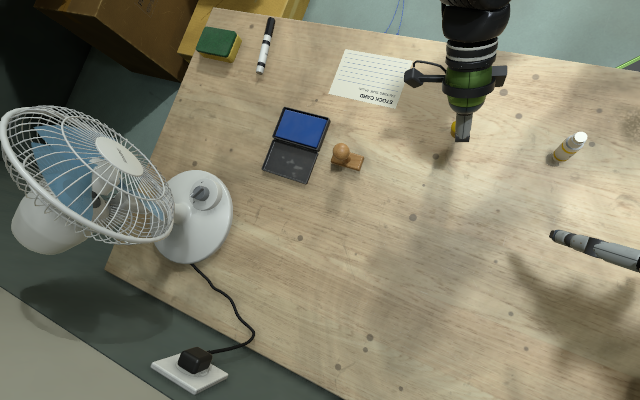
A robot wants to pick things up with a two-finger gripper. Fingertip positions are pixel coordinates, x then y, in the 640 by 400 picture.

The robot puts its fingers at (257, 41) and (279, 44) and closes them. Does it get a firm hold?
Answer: Yes

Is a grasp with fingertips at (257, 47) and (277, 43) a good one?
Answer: Yes

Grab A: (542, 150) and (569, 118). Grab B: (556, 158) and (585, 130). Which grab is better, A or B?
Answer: B

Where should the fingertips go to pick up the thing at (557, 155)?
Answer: [[559, 135], [585, 154]]

